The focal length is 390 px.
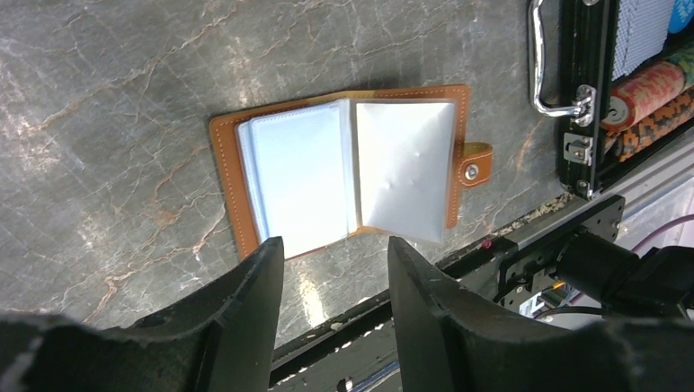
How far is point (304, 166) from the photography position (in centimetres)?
24.2

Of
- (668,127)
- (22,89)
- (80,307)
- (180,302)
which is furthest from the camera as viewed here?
(668,127)

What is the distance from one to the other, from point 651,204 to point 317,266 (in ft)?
1.64

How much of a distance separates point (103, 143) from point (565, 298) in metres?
0.51

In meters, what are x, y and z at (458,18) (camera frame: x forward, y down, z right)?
(0.263, -0.119, 0.075)

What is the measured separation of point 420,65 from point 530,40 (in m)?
0.10

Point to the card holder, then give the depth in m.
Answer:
(348,170), 0.260 m

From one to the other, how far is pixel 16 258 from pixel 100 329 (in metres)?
0.06

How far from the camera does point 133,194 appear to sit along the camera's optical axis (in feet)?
0.67

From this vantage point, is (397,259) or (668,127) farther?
(668,127)

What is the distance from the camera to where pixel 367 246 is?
30.1 cm

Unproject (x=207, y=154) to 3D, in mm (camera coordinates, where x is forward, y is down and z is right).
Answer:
(214, -23, -77)

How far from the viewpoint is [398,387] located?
38.7 centimetres

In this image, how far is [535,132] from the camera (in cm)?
34.9

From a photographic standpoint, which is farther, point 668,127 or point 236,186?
point 668,127

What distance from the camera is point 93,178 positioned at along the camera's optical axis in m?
0.19

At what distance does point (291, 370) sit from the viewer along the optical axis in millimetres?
313

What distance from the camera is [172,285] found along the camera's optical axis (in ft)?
0.77
